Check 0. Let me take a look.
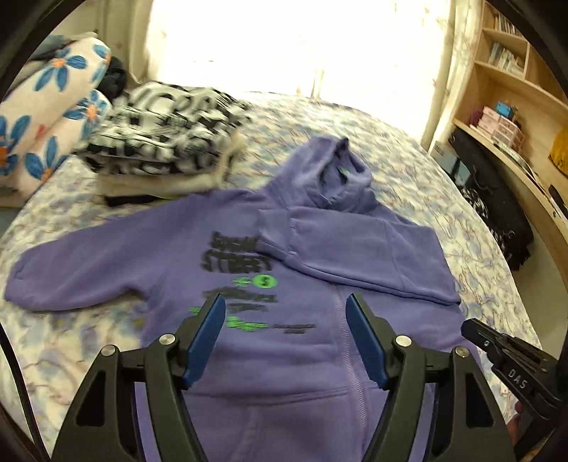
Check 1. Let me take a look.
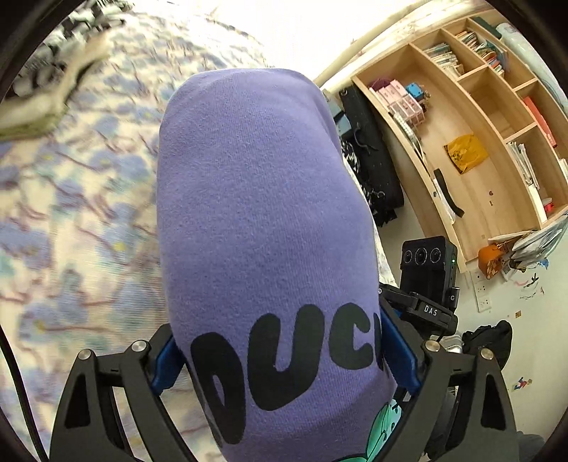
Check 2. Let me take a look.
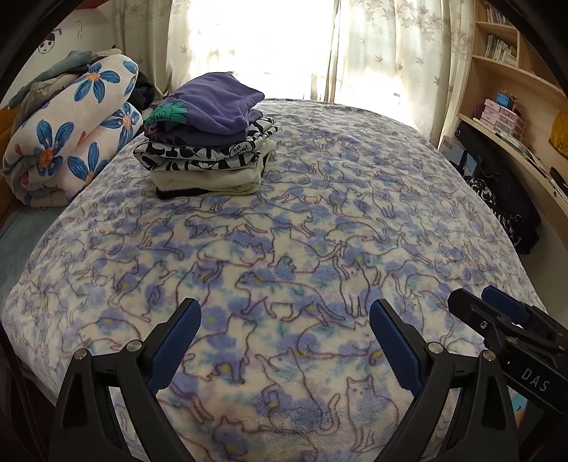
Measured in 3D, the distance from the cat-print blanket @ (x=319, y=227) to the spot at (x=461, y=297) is 12.9 inches.
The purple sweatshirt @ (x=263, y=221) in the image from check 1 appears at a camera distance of 3.1 inches.
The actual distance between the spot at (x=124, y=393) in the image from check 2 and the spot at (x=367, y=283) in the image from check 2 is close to 13.8 inches.
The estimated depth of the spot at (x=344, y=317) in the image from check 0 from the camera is 10.3 inches.
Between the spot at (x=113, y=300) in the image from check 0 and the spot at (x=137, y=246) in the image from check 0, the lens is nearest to the spot at (x=113, y=300) in the image from check 0.
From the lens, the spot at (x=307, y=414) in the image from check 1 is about 2.4 inches away.
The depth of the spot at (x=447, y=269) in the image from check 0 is 13.4 inches.
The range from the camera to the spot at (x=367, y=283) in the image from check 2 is 13.3 inches.
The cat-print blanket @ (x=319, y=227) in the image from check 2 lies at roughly 16.6 inches from the camera.
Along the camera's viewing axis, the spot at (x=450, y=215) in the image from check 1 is 30.6 inches out.
